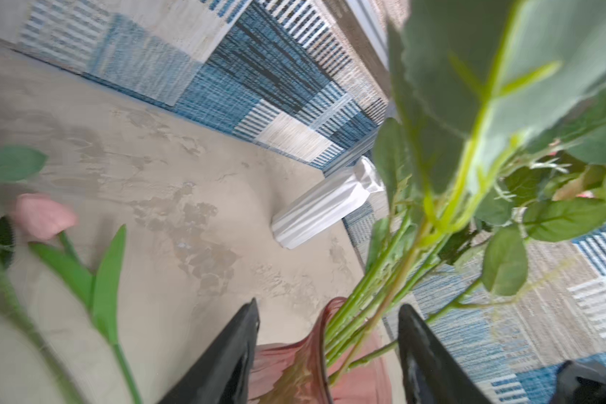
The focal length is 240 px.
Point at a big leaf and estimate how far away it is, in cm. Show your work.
Position in the image: (506, 263)
Edge pixels: (501, 295), (511, 225)
Size in the image = √((511 − 501)² + (295 − 225)²) = 71 px
Actual size ≈ 5.0 cm
Depth = focal length × actual size ÷ size in the image = 240 × 5.0 ÷ 71 = 16.9 cm
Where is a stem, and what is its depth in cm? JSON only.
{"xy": [117, 345], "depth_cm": 24.9}
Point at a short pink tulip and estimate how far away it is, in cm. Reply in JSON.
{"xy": [42, 216], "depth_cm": 23.2}
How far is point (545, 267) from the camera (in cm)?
56.6
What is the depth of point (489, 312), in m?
0.613
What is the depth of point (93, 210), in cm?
29.1
